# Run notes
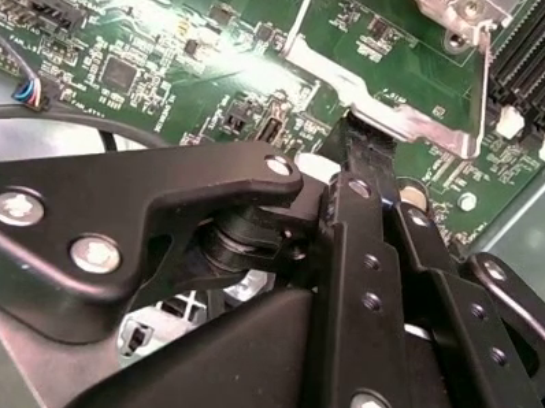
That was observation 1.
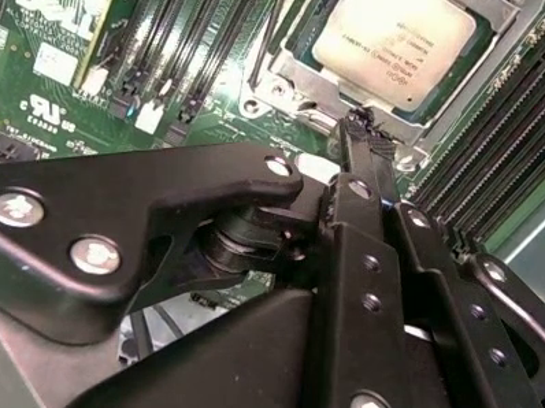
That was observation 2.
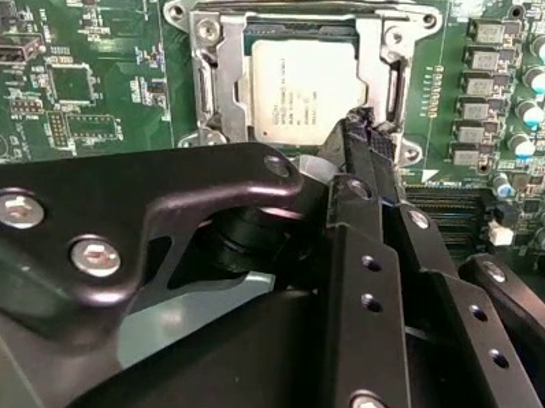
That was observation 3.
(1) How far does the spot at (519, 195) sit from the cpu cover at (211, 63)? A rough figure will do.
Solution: It comes to 144 millimetres.
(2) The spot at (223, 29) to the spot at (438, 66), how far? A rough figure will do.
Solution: About 83 millimetres, straight-line.
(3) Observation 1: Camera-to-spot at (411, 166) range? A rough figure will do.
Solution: The spot at (411, 166) sits about 216 millimetres away.
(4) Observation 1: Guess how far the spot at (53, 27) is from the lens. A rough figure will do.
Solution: Estimated at 198 millimetres.
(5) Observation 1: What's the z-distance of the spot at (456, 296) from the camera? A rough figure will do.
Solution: Close to 96 millimetres.
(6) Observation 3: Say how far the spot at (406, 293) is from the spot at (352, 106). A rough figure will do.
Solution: Roughly 116 millimetres in a straight line.
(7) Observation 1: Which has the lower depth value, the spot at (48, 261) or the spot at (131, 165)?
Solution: It's the spot at (48, 261).
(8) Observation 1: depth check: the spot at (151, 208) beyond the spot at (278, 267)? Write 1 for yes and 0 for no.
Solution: 0
